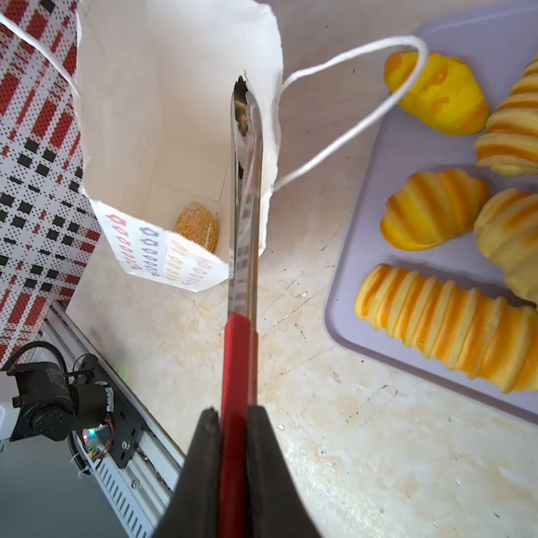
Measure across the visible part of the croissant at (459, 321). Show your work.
Physical size ≈ 6.0 cm
Opposite edges: (445, 364), (470, 290)
Apparent size = √((470 - 445)² + (364 - 290)²) = 78 px
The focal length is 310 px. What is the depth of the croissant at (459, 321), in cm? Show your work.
Distance = focal length × physical size / apparent size = 310 × 6.0 / 78 = 23.8 cm
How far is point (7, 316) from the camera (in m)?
0.655
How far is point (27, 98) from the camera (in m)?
0.572
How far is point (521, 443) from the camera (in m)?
0.236
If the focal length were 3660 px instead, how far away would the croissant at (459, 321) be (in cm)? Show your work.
Distance = focal length × physical size / apparent size = 3660 × 6.0 / 78 = 281.5 cm
